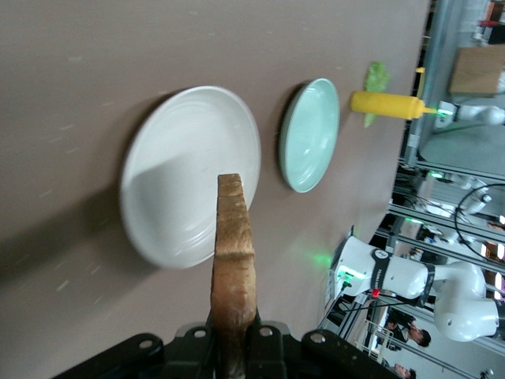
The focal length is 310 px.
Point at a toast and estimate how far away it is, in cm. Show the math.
Location: (234, 261)
Endpoints: (211, 276), (256, 276)
Size in the image = 256 - 211 = 45 px
True size ≈ 1.7 cm
Depth = focal length × true size / size in the image = 310 × 1.7 / 45 = 11.7 cm
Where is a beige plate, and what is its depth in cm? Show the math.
Location: (177, 157)
Endpoints: (134, 244), (244, 103)
Size in the image = √((244 - 134)² + (244 - 103)²) = 179 px
True size ≈ 19.1 cm
Depth = focal length × true size / size in the image = 310 × 19.1 / 179 = 33.1 cm
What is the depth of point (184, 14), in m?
0.282
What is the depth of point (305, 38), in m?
0.468
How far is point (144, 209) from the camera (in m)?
0.284
